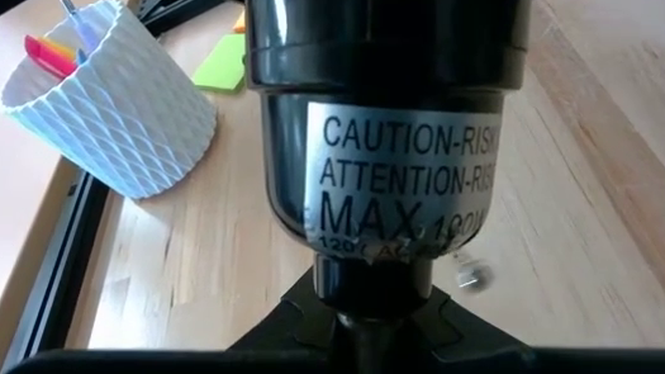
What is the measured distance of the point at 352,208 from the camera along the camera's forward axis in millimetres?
63

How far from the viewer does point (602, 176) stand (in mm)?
221

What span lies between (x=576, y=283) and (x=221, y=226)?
0.755 ft

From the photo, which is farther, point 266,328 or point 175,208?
point 175,208

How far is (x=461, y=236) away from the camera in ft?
0.221

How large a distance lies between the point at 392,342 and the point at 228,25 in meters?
0.482

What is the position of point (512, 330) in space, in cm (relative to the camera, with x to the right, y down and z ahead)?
(8.6, 6.8, 19.6)

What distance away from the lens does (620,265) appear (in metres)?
0.194

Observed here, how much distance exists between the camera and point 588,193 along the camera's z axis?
0.219 meters

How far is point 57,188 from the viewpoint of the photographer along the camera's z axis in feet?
1.624

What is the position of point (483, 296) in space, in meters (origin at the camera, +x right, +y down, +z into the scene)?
(0.077, 0.056, 0.210)

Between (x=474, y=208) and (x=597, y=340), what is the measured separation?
0.528 ft

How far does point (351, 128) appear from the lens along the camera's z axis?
61 millimetres

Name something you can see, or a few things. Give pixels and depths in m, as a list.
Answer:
- thin stem (364, 342): 0.070 m
- green note (215, 66): 0.431 m
- socket (386, 154): 0.061 m

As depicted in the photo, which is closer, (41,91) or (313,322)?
(313,322)

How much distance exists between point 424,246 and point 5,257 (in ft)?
1.756

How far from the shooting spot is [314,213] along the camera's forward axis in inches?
2.59

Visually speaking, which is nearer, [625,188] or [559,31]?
[625,188]
